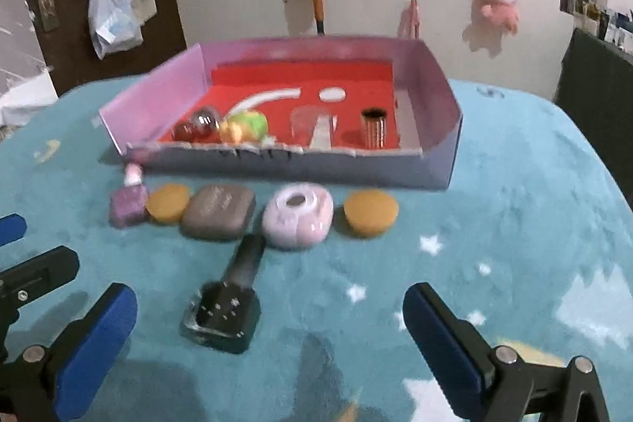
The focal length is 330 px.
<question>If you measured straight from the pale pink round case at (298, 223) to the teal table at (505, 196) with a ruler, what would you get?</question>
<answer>17.8 centimeters</answer>
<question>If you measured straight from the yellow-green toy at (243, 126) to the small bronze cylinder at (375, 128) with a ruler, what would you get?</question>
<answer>11.7 centimeters</answer>
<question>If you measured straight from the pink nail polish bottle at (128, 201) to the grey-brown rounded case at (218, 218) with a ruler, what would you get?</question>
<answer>8.6 centimeters</answer>
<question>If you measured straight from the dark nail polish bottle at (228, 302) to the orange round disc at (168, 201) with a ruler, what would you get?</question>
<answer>11.0 centimeters</answer>
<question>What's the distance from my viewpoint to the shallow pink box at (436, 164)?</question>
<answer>21.5 centimeters</answer>
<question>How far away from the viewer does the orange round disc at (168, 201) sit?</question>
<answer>24.4 centimeters</answer>
